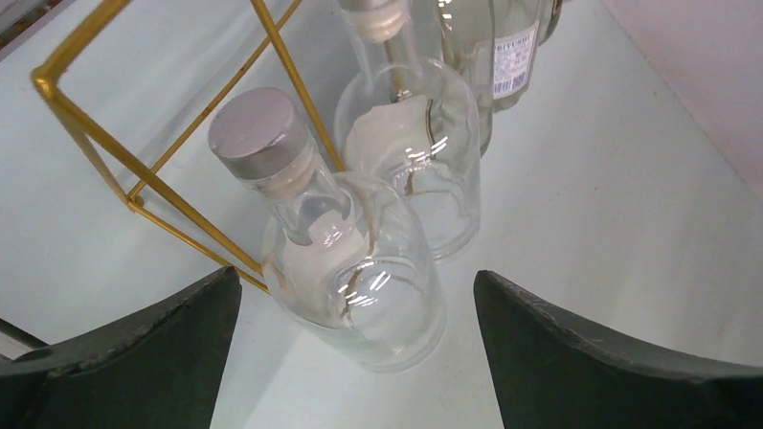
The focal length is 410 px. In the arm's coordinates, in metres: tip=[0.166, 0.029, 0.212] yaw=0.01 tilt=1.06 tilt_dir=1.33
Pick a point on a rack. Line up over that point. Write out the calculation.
Rack: at (87, 133)
Going straight down, the gripper lands at: (310, 280)
Offset right in the image ≈ -0.089 m
Offset up in the image ≈ 0.048 m
Image right, in the arm's axes = (cos(yaw), sin(yaw)) = (cos(0.01), sin(0.01)) = (1.000, 0.010)
Image up, in the arm's axes = (-sin(yaw), cos(yaw)) = (-0.010, 1.000)
Move = offset right × image right + offset up × image up = -0.089 × (1.000, 0.010) + 0.048 × (-0.010, 1.000) = (-0.089, 0.047) m
Target = tip + move = (0.166, 0.029) + (-0.089, 0.047) = (0.077, 0.076) m
Length of the move = √((-0.089)² + 0.047²) = 0.101 m
Lined up before moving (within 0.02 m)? 0.101 ≥ 0.02, so no
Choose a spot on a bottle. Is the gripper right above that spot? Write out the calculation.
Bottle: at (406, 112)
Going straight down, the gripper lands at: (310, 280)
Offset right in the image ≈ 0.056 m
Offset up in the image ≈ 0.093 m
Image right, in the arm's axes = (cos(yaw), sin(yaw)) = (cos(0.01), sin(0.01)) = (1.000, 0.010)
Image up, in the arm's axes = (-sin(yaw), cos(yaw)) = (-0.010, 1.000)
Move = offset right × image right + offset up × image up = 0.056 × (1.000, 0.010) + 0.093 × (-0.010, 1.000) = (0.055, 0.094) m
Target = tip + move = (0.166, 0.029) + (0.055, 0.094) = (0.221, 0.123) m
Length of the move = √(0.055² + 0.094²) = 0.109 m
Lined up (within 0.02 m)? 0.109 ≥ 0.02, so no
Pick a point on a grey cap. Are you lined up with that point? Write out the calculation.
Grey cap: at (259, 131)
Going straight down, the gripper lands at: (310, 280)
Offset right in the image ≈ -0.036 m
Offset up in the image ≈ 0.049 m
Image right, in the arm's axes = (cos(yaw), sin(yaw)) = (cos(0.01), sin(0.01)) = (1.000, 0.010)
Image up, in the arm's axes = (-sin(yaw), cos(yaw)) = (-0.010, 1.000)
Move = offset right × image right + offset up × image up = -0.036 × (1.000, 0.010) + 0.049 × (-0.010, 1.000) = (-0.036, 0.049) m
Target = tip + move = (0.166, 0.029) + (-0.036, 0.049) = (0.130, 0.078) m
Length of the move = √((-0.036)² + 0.049²) = 0.061 m
Lined up (within 0.02 m)? 0.061 ≥ 0.02, so no
